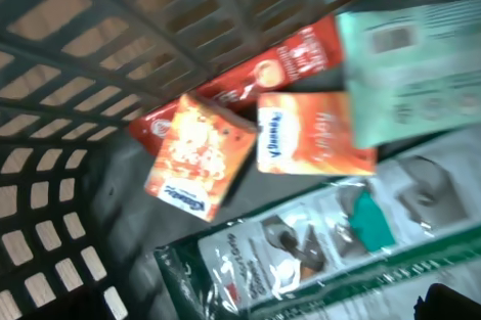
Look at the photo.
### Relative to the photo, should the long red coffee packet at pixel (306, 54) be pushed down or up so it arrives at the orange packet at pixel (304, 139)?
Down.

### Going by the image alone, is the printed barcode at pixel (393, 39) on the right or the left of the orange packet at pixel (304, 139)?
Right.

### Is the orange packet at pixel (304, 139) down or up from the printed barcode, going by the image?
Down.

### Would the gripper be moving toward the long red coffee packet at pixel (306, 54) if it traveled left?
Nope.

